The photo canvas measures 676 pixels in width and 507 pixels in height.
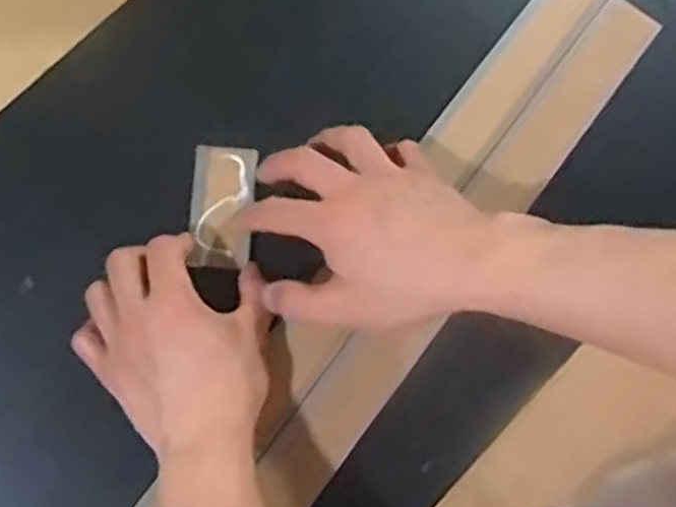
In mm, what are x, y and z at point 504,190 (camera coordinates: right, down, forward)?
(106, -42, 544)

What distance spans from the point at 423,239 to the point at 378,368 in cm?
11.5

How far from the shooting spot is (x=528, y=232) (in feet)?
1.398

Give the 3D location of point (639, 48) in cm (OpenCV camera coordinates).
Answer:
(20.3, -14.2, 57.8)

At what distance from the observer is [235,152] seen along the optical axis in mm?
523

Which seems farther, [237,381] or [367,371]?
[367,371]

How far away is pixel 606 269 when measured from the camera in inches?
15.85

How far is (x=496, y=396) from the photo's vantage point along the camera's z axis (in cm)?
54.1

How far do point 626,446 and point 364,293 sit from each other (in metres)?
0.206

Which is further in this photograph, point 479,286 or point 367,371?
point 367,371

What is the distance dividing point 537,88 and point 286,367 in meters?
0.254

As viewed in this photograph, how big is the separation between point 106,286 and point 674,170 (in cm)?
40.8

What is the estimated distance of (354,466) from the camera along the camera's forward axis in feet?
1.664

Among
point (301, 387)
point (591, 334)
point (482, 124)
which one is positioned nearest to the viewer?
point (591, 334)

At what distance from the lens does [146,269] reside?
1.534 feet

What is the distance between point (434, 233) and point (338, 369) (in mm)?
122

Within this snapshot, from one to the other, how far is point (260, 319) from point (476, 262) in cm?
13.1

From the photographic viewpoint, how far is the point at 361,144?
1.613 ft

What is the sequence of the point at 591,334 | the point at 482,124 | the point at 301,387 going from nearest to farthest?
the point at 591,334 < the point at 301,387 < the point at 482,124

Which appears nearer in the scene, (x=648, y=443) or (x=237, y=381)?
(x=237, y=381)

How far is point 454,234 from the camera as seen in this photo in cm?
43.8

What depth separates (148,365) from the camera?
44.1 centimetres

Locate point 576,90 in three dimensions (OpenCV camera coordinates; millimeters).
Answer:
(159, -112, 569)
